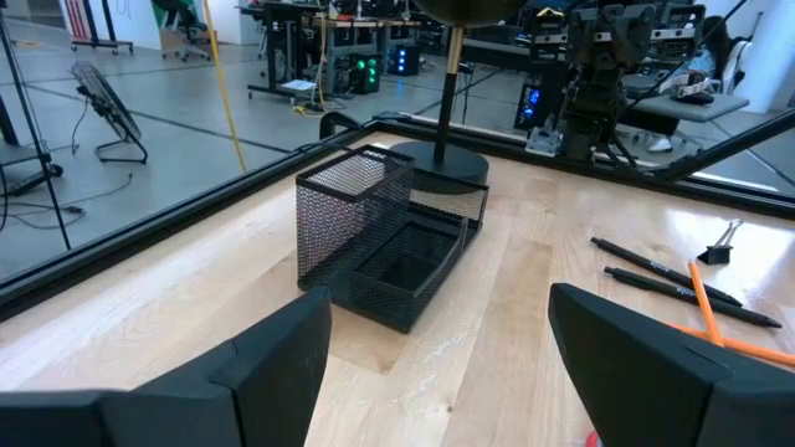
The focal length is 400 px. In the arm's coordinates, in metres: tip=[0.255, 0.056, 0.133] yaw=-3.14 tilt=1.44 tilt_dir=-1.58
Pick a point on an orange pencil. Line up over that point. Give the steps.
Orange pencil: pixel (699, 287)
Going straight down, the gripper lands: below the image
Offset right in the image ≈ 0.289 m
Offset up in the image ≈ 0.223 m
Image right, in the arm's axes = (cos(yaw), sin(yaw)) = (cos(-3.14), sin(-3.14)) = (-1.000, -0.002)
Image up, in the arm's axes = (-sin(yaw), cos(yaw)) = (0.002, -1.000)
Move = offset right × image right + offset up × image up = 0.289 × (-1.000, -0.002) + 0.223 × (0.002, -1.000) = (-0.289, -0.224) m
Target = tip + move = (0.255, 0.056) + (-0.289, -0.224) = (-0.034, -0.168) m
Distance to move = √((-0.289)² + (-0.224)²) = 0.366 m
Lined up to begin with (within 0.02 m)? 0.366 ≥ 0.02, so no
